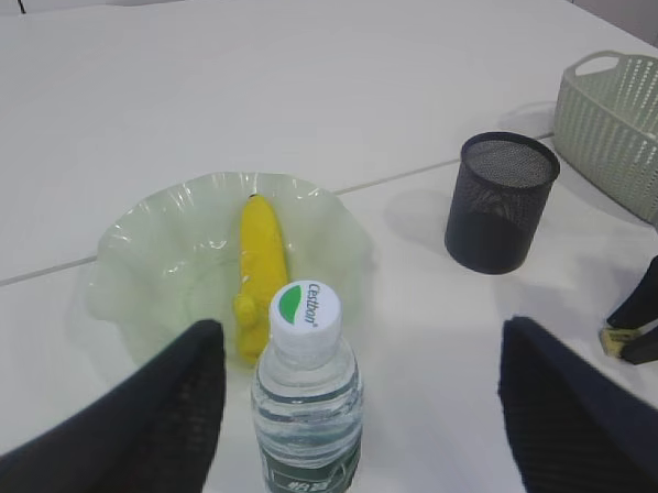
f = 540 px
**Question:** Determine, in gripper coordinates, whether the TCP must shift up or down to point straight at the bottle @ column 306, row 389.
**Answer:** down

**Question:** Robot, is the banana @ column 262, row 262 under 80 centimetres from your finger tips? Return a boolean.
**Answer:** true

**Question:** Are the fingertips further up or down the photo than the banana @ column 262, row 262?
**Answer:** down

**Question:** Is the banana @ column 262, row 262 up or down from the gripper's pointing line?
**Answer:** down

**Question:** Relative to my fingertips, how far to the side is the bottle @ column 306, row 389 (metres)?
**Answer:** left by 0.025 metres

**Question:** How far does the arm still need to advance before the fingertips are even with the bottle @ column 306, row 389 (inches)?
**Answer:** 4.2 inches

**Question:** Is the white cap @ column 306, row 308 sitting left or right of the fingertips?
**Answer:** left

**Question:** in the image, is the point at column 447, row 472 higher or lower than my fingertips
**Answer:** lower

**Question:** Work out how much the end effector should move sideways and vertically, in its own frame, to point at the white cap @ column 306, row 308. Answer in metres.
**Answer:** left by 0.024 metres, down by 0.052 metres

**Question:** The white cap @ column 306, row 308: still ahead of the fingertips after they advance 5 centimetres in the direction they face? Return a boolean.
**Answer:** true

